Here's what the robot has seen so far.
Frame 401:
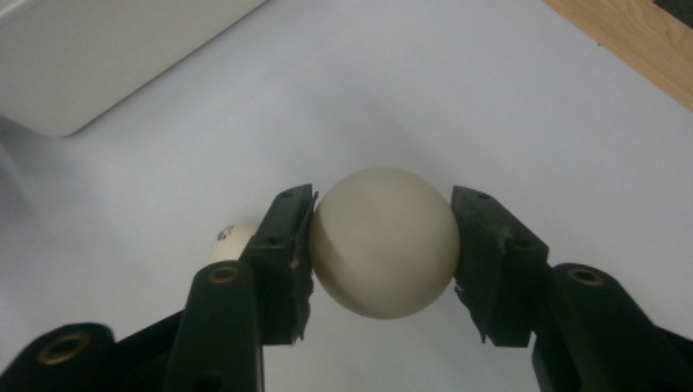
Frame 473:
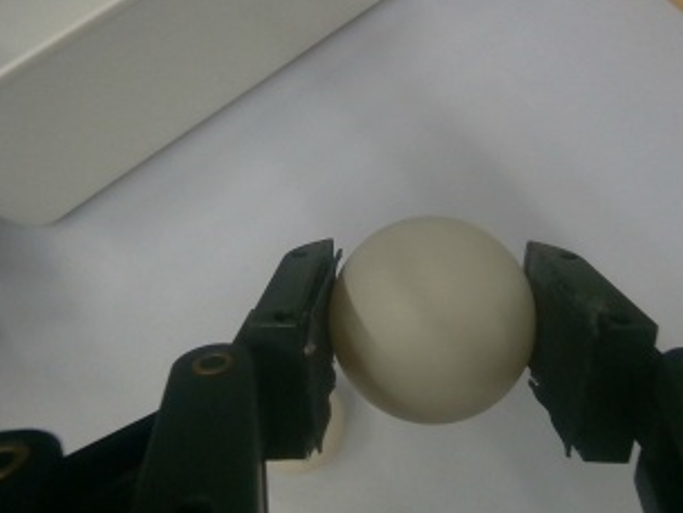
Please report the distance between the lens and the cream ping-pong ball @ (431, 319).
3.4 inches.
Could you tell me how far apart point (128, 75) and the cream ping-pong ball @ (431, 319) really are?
7.0 inches.
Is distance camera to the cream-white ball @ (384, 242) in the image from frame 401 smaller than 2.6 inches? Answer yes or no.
No.
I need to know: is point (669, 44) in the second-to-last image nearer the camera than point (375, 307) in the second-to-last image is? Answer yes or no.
No.
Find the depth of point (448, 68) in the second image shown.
10.6 inches.
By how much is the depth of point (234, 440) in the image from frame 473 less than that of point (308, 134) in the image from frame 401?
7.8 inches.
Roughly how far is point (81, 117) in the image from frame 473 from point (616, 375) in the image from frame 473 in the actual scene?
8.4 inches.
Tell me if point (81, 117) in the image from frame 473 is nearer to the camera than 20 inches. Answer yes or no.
Yes.
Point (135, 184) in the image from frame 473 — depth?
10.4 inches.
